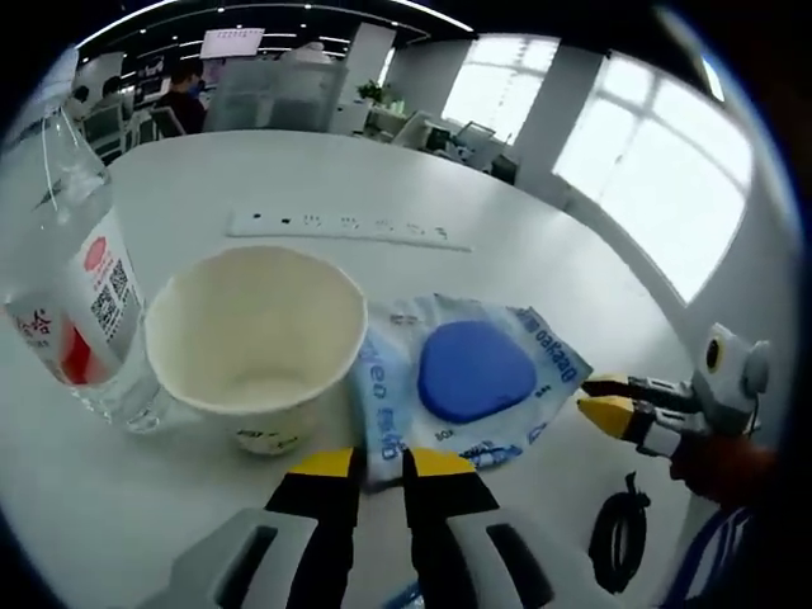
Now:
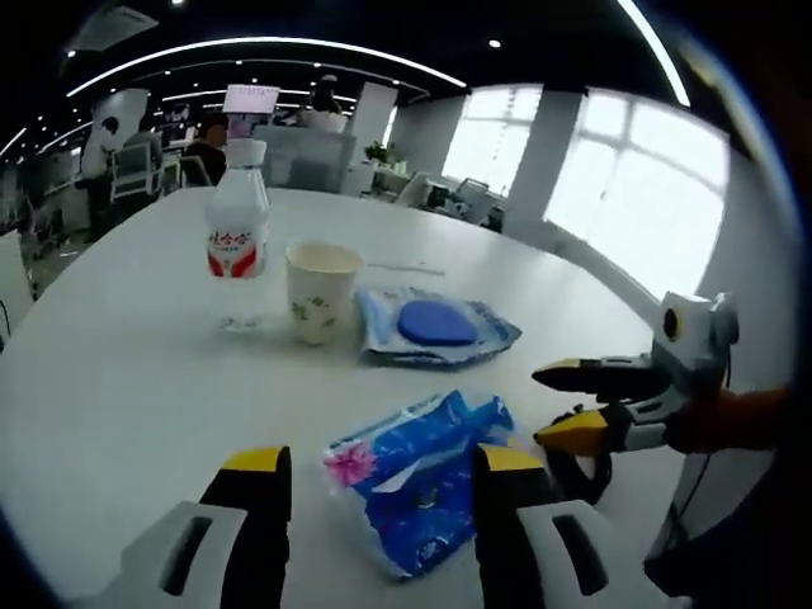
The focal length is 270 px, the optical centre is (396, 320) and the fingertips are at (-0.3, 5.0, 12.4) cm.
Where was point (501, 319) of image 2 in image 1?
[563, 344]
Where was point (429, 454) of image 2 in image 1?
out of view
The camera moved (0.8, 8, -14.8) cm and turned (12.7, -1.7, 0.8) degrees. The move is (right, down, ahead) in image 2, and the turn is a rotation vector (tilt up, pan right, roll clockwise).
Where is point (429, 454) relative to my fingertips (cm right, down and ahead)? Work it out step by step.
Match in image 1: out of view, so can't triangulate
Estimated depth ≈ 13.5 cm
Right of the camera ≈ 1.8 cm
Down from the camera ≈ 7.4 cm
Offset = (right, down, depth) - fingertips = (1.8, 7.4, 13.5) - (-0.3, 5.0, 12.4) = (2.1, 2.4, 1.1) cm
Between the fingers? no
